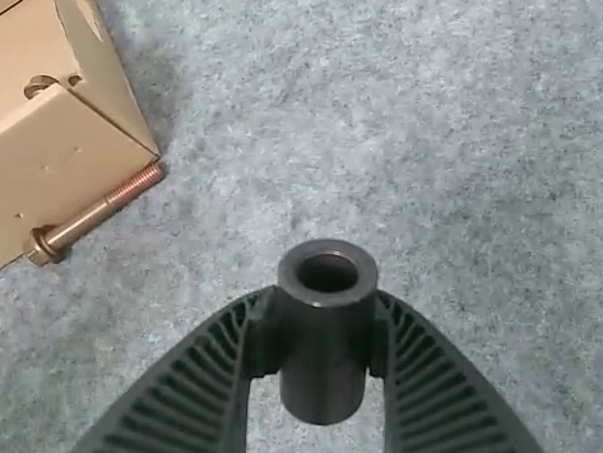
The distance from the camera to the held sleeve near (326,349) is 11 cm.
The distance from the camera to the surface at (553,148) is 23 cm.
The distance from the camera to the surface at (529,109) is 24 cm.
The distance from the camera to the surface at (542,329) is 21 cm.
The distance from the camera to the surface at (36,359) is 28 cm.
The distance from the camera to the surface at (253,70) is 30 cm.
